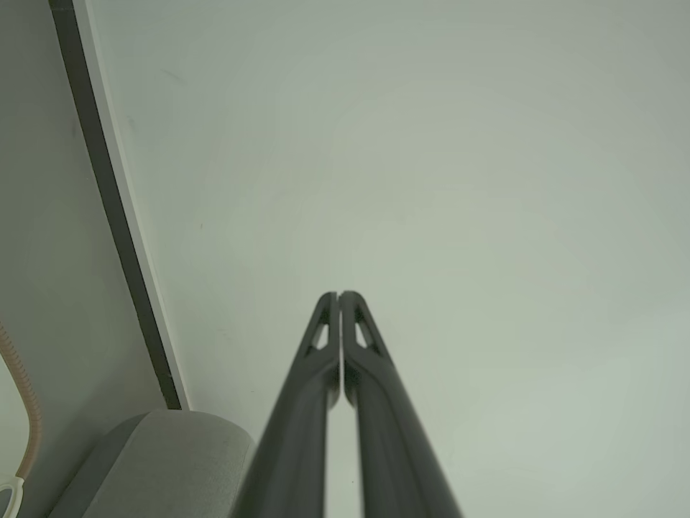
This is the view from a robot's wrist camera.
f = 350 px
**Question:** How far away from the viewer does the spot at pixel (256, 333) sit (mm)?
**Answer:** around 856 millimeters

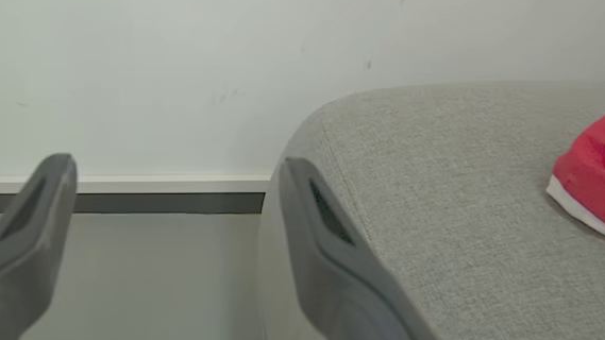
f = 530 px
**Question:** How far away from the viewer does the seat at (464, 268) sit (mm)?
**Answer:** around 303 millimeters

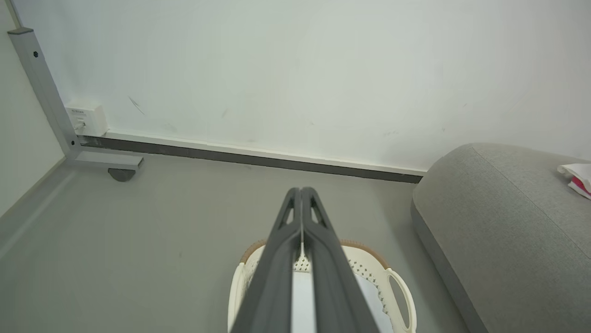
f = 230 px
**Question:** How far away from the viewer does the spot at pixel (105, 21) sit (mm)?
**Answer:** around 533 millimeters

